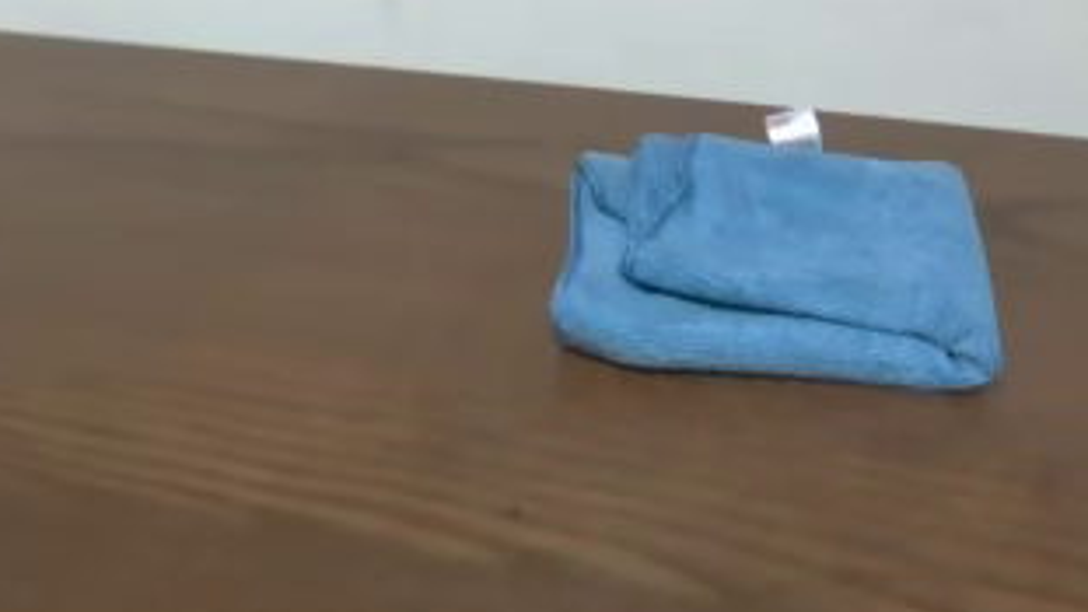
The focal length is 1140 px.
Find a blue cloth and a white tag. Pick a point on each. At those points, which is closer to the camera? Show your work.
Blue cloth: pixel (764, 260), depth ≈ 41.8 cm
White tag: pixel (795, 117), depth ≈ 58.3 cm
Compare the depths: 41.8 < 58.3
Closer to the camera: blue cloth
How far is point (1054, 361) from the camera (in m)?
0.418
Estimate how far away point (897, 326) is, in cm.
39.9
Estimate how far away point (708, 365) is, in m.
0.403
